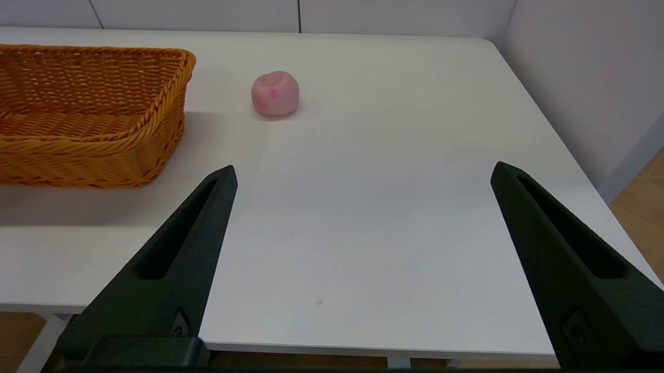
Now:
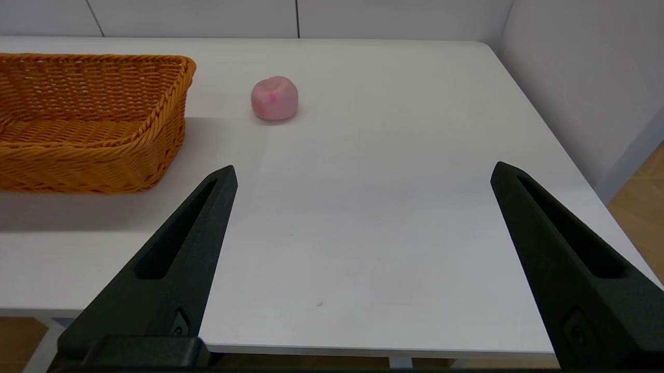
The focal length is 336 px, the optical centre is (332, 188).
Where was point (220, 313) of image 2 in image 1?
[218, 310]
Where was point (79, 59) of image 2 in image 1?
[77, 51]
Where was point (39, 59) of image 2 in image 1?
[37, 50]
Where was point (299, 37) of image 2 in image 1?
[300, 32]
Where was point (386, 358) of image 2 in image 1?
[384, 358]
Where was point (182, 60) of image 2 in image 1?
[182, 53]
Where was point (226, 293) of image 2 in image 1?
[224, 291]
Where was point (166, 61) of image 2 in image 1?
[165, 55]
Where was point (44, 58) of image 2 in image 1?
[41, 49]
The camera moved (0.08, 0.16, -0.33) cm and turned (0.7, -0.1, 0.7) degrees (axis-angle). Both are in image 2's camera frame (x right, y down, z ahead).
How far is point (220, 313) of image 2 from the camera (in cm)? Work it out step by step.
Match in image 1: (218, 310)
Lens distortion: small
With the camera's turn undone = (218, 310) rotated by (-0.7, 0.1, -0.7) degrees = (220, 316)
Parallax in y = 316 - 313 = 3 px, too small to triangulate
Estimated depth ≈ 26.1 cm
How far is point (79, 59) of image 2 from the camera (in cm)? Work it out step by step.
Match in image 1: (77, 51)
Lens distortion: small
With the camera's turn undone = (77, 51) rotated by (-0.7, 0.1, -0.7) degrees = (78, 59)
Parallax in x = 78 - 79 = -1 px, too small to triangulate
Estimated depth ≈ 41.7 cm
